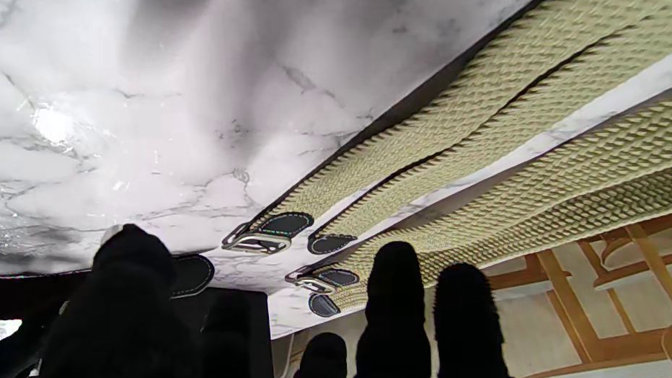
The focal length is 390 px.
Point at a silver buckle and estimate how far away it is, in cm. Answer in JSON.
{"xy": [251, 242], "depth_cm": 28.6}
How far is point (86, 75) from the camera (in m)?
0.14
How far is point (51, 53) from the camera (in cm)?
12.7
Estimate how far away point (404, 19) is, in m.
0.13
